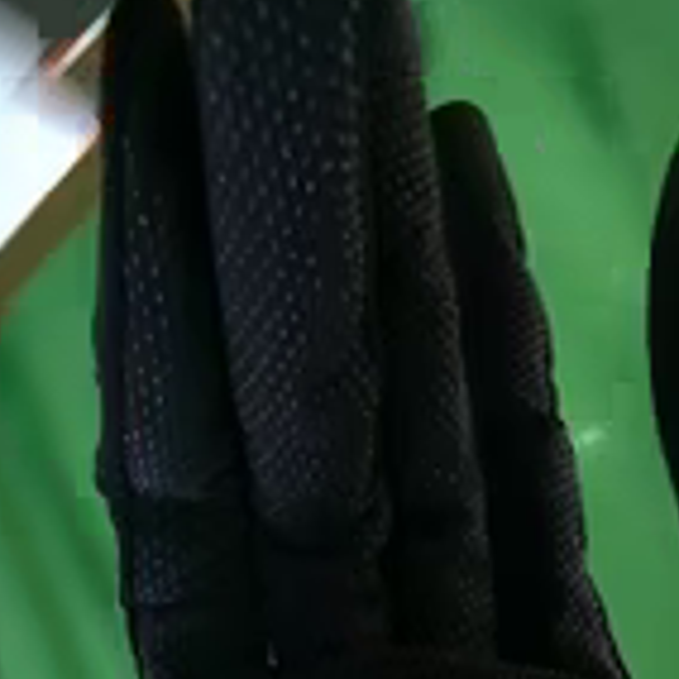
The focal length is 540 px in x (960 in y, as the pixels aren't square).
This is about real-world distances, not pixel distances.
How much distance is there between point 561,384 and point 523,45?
1.443 feet

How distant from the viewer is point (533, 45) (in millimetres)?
1169

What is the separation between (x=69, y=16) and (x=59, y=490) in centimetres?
120.9

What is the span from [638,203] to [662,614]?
549 millimetres

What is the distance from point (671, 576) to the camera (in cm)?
118.6

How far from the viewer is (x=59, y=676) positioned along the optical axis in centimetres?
132.1

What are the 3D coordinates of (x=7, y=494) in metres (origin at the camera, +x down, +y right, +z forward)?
(0.207, -0.775, 1.324)

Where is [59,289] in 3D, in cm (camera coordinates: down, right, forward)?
(-6.4, -64.4, 131.1)

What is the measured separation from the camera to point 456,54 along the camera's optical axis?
3.930 ft

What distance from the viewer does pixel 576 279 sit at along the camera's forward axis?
1.19 metres

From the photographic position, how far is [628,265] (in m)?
1.16

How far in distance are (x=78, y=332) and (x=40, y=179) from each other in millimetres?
1055

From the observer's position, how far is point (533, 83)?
117.4 cm

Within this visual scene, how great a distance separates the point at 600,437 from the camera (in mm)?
1205

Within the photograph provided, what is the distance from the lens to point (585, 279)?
1184mm

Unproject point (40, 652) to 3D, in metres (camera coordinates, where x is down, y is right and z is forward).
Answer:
(0.419, -0.704, 1.322)
